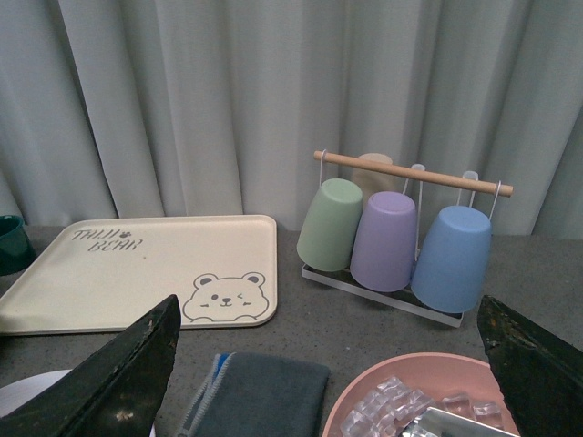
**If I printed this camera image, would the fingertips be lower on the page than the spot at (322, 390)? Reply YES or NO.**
NO.

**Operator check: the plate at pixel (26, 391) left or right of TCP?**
Left.

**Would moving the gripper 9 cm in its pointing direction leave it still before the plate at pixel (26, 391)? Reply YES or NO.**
YES.

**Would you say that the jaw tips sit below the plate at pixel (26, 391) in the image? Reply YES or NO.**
NO.

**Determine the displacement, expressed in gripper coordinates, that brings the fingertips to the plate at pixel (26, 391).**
Left: 26.8 cm, down: 24.9 cm, forward: 14.5 cm.

